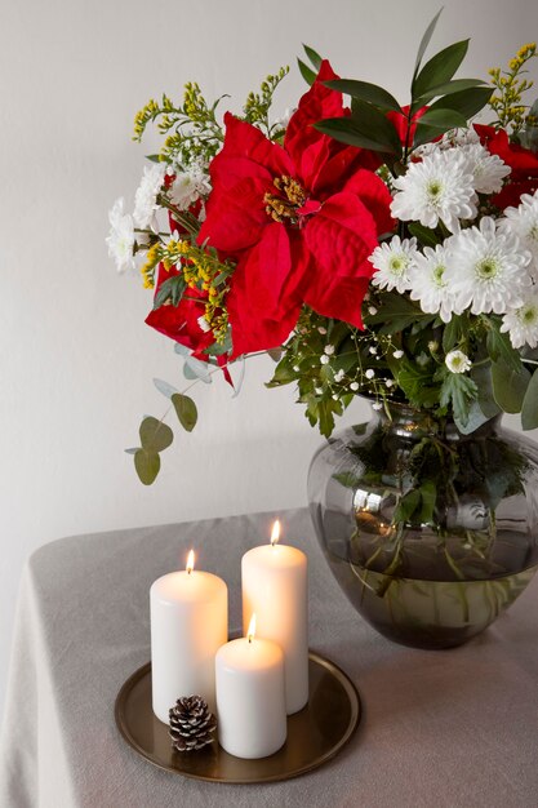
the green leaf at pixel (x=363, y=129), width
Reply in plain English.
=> I'd estimate 0.04 m.
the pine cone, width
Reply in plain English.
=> I'd estimate 0.04 m.
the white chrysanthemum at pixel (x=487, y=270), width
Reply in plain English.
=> I'd estimate 0.07 m.
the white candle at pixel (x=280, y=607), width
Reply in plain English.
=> I'd estimate 0.06 m.
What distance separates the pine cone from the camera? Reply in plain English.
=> 1.25 m, roughly.
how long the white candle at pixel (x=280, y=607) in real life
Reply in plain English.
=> Around 0.18 m, longest side.
